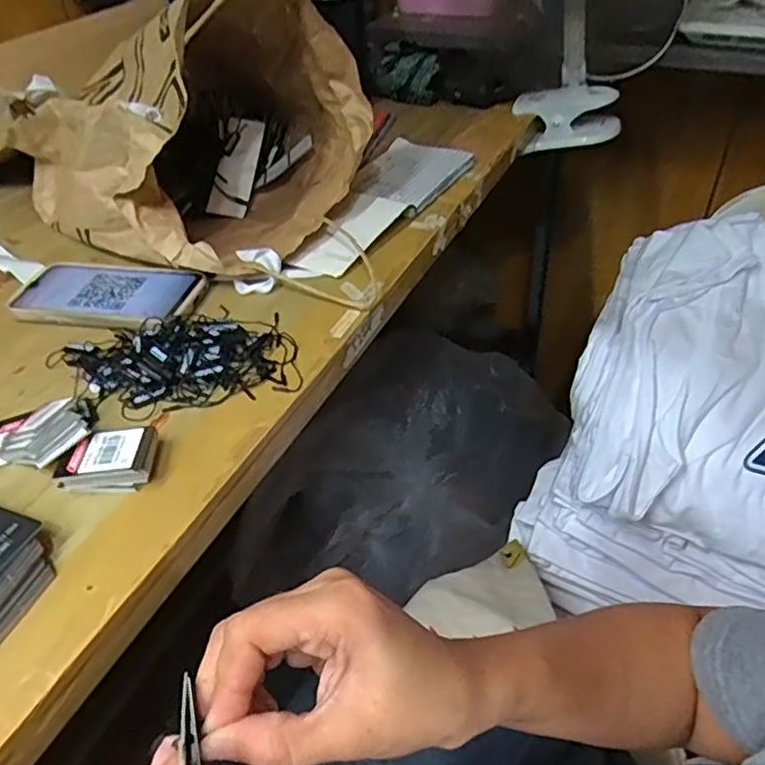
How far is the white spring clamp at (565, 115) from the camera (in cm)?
80.1
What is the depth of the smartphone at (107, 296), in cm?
53.5
